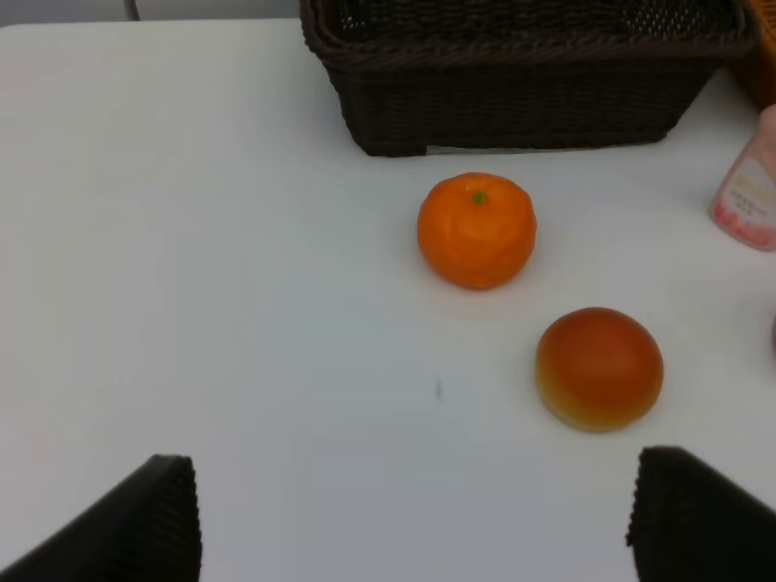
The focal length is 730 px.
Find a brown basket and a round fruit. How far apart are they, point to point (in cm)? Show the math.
Brown basket: pixel (521, 73), depth ≈ 44.3 cm
Round fruit: pixel (600, 367), depth ≈ 35.6 cm
Difference in the image plane ≈ 17.0 cm
Depth difference = 44.3 - 35.6 = 8.7 cm
Distance = √(difference in the image plane² + depth difference²) = √(17.0² + 8.7²) = 19.1 cm
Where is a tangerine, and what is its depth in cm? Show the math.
Position in the image: (475, 229)
Opposite edges: (417, 230), (535, 230)
Size in the image = 535 - 417 = 118 px
Physical size ≈ 6.7 cm
Distance from the camera = focal length · physical size / size in the image = 730 · 6.7 / 118 = 41.4 cm
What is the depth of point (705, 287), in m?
0.440
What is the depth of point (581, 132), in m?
0.492
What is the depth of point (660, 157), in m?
0.508
